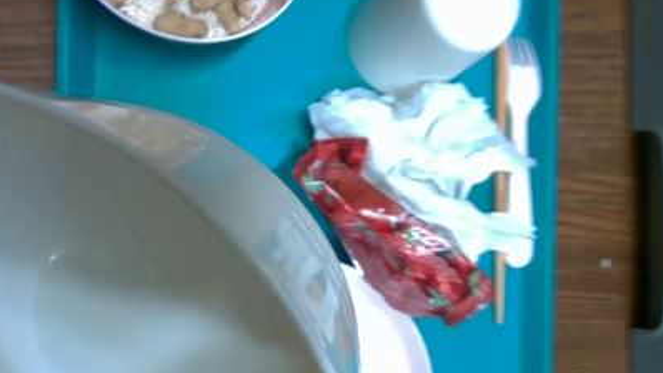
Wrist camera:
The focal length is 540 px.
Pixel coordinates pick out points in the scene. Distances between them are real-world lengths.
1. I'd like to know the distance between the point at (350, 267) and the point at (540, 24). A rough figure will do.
About 0.21 meters.
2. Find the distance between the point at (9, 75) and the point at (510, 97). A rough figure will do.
About 0.29 meters.
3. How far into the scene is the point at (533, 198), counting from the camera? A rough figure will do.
About 0.36 meters.
